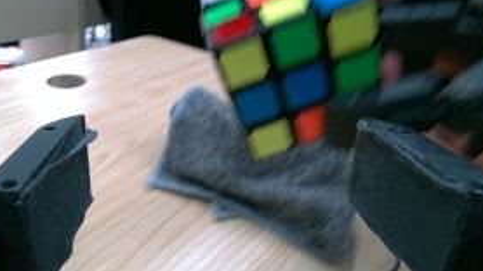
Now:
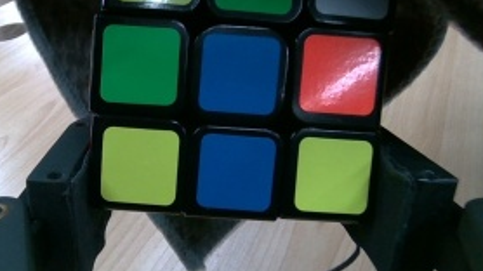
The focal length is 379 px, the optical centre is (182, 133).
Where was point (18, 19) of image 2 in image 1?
[78, 71]
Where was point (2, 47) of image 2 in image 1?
[61, 94]
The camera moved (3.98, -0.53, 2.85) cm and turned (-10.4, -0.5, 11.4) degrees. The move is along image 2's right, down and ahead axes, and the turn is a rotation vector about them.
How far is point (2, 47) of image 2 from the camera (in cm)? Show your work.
In image 1: (61, 94)
Lens distortion: small
Corrected for the turn = (61, 94) rotated by (10.4, 0.5, -11.4) degrees = (49, 49)
Parallax in x = 49 - 2 = 47 px
Pixels from centre = 49 - 182 = -133 px
Depth = (focal length · move right - pixels from centre · move ahead) / parallax = (379 · 3.98 - (-133) · 2.85) / 47 = (1508.42 - (-379.05)) / 47 = 1887.47 / 47 = 40.2 cm
